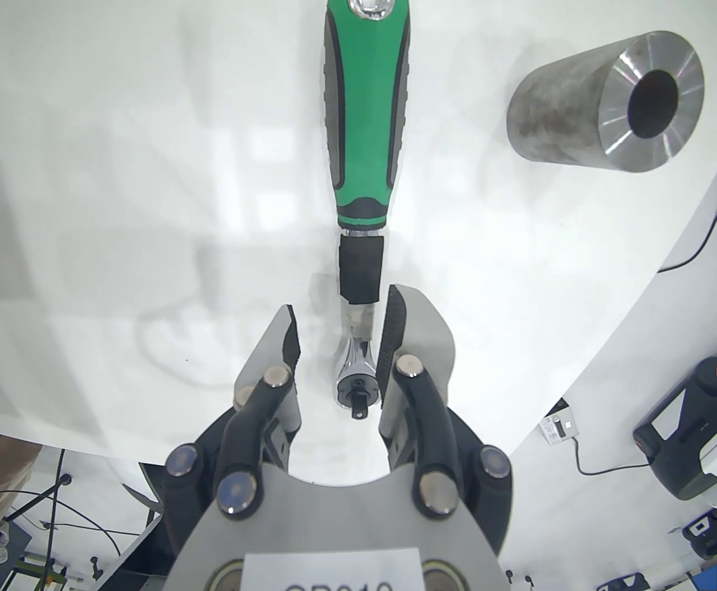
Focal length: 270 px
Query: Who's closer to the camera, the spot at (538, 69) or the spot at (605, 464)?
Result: The spot at (538, 69).
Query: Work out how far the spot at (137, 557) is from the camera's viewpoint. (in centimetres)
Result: About 44.6 cm.
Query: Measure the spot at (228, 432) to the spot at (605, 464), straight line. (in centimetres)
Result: About 207.5 cm.
